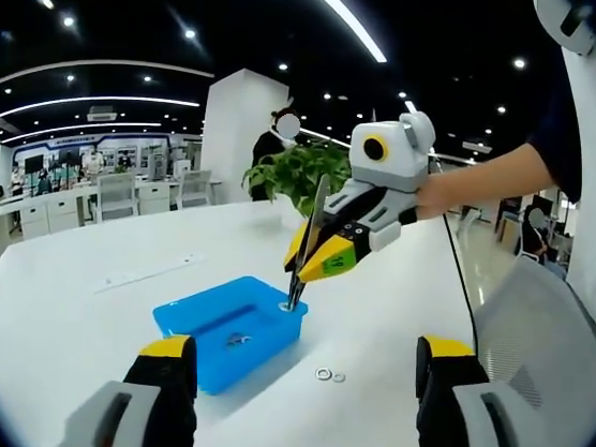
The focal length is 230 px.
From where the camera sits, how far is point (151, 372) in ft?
0.201

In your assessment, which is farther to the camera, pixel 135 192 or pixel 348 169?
pixel 135 192

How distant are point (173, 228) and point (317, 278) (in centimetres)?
71.0

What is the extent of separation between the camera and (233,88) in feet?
9.844

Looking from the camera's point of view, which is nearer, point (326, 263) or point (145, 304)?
point (326, 263)

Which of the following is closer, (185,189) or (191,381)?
(191,381)

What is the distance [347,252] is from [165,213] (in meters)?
1.000

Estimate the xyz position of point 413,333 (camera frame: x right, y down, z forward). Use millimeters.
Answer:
(180, 170, 289)

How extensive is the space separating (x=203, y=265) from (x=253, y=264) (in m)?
0.117

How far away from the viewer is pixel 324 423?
151 mm

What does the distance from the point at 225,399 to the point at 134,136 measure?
6.185 metres

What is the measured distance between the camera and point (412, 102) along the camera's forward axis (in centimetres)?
348.4

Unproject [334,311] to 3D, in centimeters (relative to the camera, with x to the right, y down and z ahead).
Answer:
(6.1, 14.5, 35.1)

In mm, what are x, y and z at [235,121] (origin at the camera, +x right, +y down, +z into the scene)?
(-918, -1496, 2990)

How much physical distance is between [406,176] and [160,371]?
0.224 meters

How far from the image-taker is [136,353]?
0.637 ft

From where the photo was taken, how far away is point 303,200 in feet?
2.433

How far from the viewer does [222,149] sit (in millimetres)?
3156

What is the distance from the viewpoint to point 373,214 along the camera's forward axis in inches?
7.64

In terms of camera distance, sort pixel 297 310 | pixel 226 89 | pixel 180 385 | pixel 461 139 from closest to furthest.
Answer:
pixel 180 385
pixel 297 310
pixel 226 89
pixel 461 139

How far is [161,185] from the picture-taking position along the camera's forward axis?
90.25 inches

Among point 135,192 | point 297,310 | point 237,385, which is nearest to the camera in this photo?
point 237,385

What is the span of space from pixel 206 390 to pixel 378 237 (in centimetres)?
22.1
